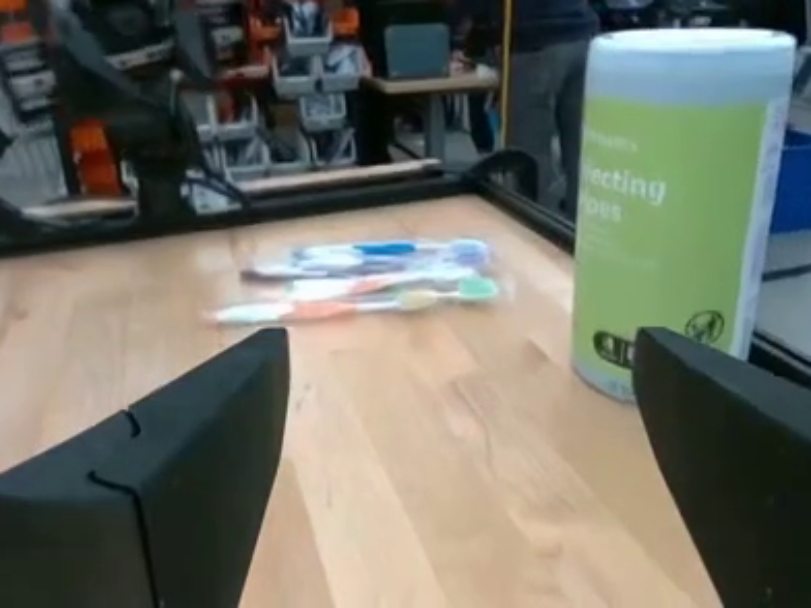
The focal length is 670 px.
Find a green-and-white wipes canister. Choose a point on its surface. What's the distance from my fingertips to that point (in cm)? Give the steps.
Where the fingertips would meet: at (457, 355), depth ≈ 10.9 cm
Green-and-white wipes canister: at (689, 87), depth ≈ 33.0 cm
Forward = object depth - fingertip depth = 33.0 - 10.9 = 22.1 cm
Right of the fingertips ≈ 13.6 cm
Down from the fingertips ≈ -9.4 cm
Total distance = √(forward² + right² + down²) = √(22.1² + 13.6² + (-9.4)²) = 27.6 cm
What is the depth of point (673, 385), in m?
0.092
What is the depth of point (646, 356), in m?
0.103
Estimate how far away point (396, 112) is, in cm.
257.5
